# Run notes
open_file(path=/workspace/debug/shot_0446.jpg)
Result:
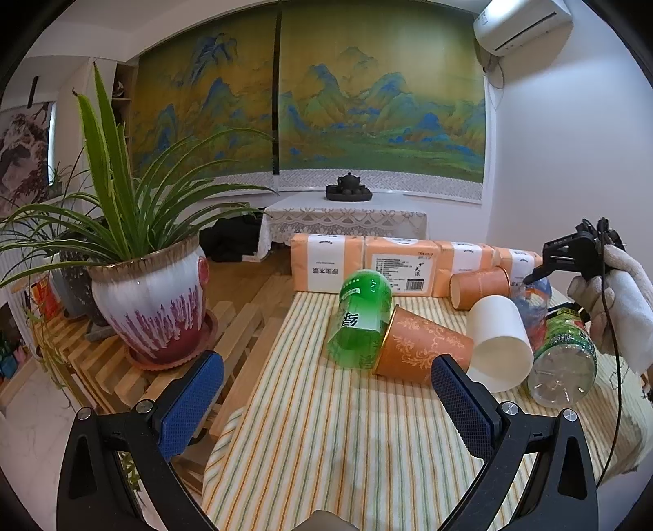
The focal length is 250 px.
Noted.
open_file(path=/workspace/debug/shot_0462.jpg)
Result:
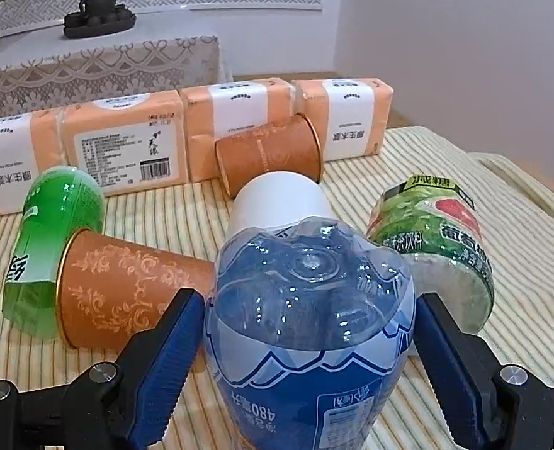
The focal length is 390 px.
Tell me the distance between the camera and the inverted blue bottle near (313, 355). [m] 0.087 m.
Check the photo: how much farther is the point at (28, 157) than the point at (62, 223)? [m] 0.068 m.
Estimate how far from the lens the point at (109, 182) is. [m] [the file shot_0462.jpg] 0.336 m.
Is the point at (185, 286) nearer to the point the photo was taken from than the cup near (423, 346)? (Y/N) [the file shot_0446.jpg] N.
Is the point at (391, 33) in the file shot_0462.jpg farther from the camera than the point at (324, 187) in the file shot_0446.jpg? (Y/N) N.
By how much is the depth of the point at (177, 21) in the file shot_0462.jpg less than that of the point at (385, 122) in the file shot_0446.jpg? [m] 0.272 m.
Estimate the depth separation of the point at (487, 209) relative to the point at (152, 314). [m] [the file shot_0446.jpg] 1.322 m.
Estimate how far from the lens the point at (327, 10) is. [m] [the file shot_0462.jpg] 1.613 m.
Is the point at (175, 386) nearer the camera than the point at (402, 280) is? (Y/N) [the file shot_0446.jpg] Y.
